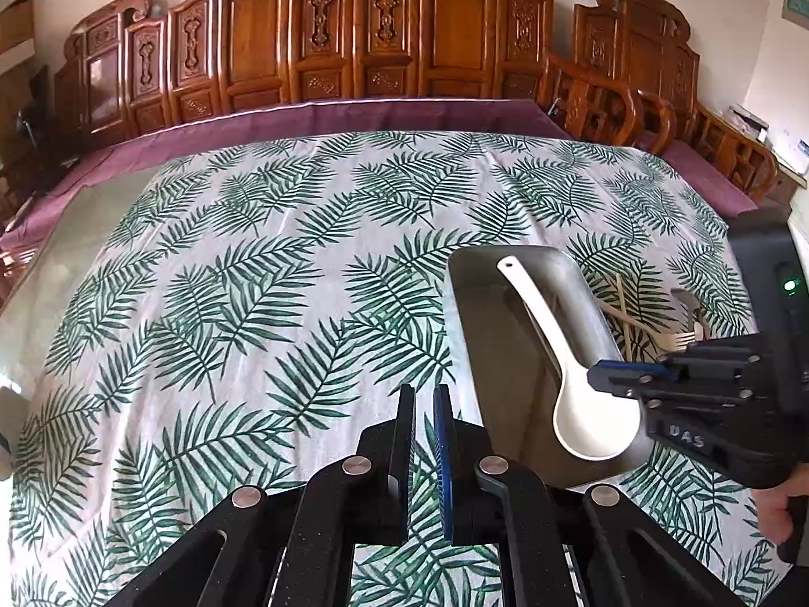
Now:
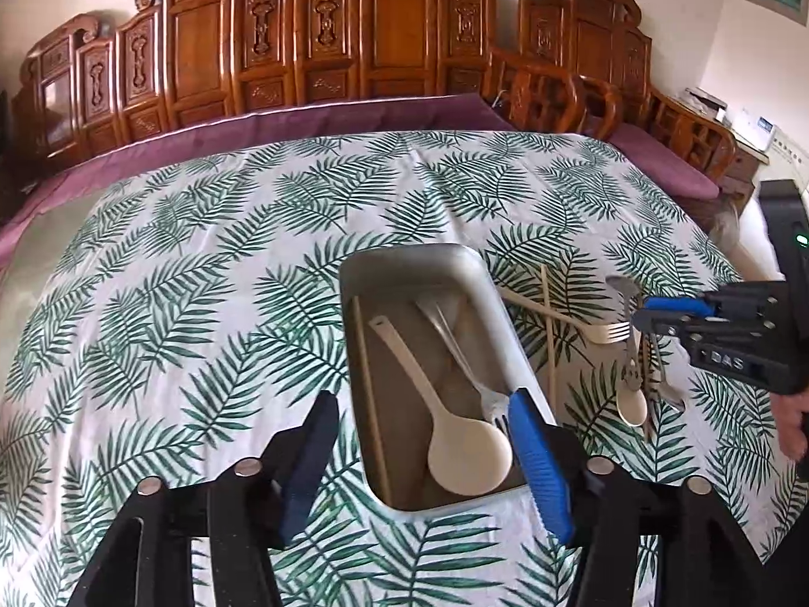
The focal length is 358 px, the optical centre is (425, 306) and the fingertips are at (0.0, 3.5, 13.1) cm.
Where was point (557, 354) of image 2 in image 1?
[633, 357]
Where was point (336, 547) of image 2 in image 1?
[438, 536]
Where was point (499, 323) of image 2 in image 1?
[592, 325]
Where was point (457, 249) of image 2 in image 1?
[551, 252]
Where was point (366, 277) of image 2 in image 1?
[467, 272]
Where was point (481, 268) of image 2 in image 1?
[573, 272]
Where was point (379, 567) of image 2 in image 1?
[479, 554]
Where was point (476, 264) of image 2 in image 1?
[568, 268]
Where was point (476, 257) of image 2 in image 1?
[571, 262]
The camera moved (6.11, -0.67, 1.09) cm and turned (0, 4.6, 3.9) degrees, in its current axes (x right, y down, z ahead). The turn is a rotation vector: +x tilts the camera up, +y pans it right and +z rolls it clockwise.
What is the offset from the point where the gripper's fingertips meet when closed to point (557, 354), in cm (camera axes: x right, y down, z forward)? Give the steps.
Same point in image 1: (633, 357)
Lens distortion: too large to triangulate
Estimated depth ≈ 31.0 cm
Right of the camera ≈ 12.1 cm
Down from the camera ≈ 4.3 cm
Offset = (right, down, depth) - fingertips = (12.1, 4.3, 31.0) - (0.0, 3.5, 13.1) = (12.1, 0.8, 17.9) cm
Would closing now pinch that exact spot? no
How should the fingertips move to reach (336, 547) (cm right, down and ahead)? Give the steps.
Same point in image 1: (438, 536)
Lens distortion: too large to triangulate
Estimated depth ≈ 19.2 cm
Right of the camera ≈ -5.8 cm
Down from the camera ≈ 15.8 cm
Offset = (right, down, depth) - fingertips = (-5.8, 15.8, 19.2) - (0.0, 3.5, 13.1) = (-5.8, 12.3, 6.1) cm
Would closing now pinch that exact spot? no
